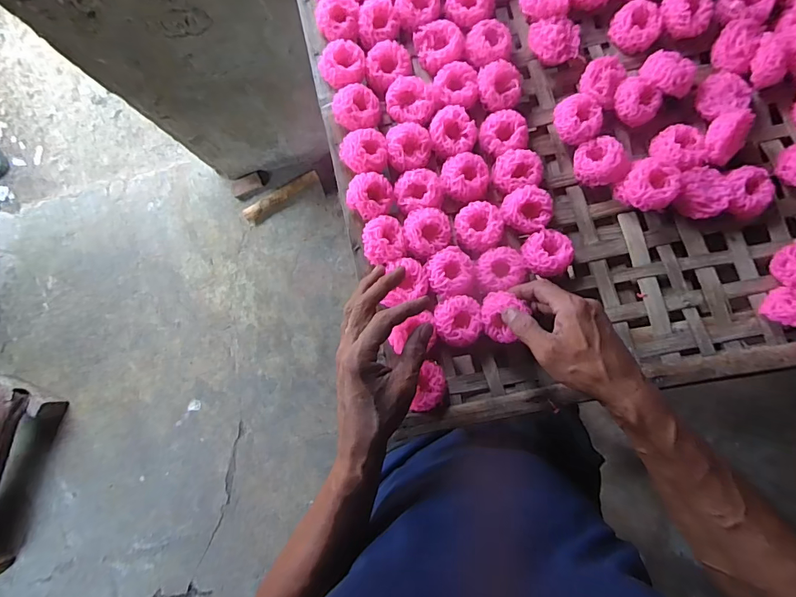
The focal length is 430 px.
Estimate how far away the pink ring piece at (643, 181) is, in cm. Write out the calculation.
Endpoints: (666, 162), (635, 208)
Real size ≈ 5.9 cm
Size in the image = sqrt((666 - 635)^2 + (208 - 162)^2) = 55 px
Distance from the camera = focal length * real size / size in the image = 430 * 5.9 / 55 = 46.1 cm
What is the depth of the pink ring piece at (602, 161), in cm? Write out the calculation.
Endpoints: (573, 161), (631, 161)
Real size ≈ 6.4 cm
Size in the image = 631 - 573 = 58 px
Distance from the camera = focal length * real size / size in the image = 430 * 6.4 / 58 = 47.4 cm
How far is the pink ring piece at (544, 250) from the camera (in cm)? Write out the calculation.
Endpoints: (521, 253), (574, 253)
Real size ≈ 5.8 cm
Size in the image = 574 - 521 = 53 px
Distance from the camera = focal length * real size / size in the image = 430 * 5.8 / 53 = 47.1 cm
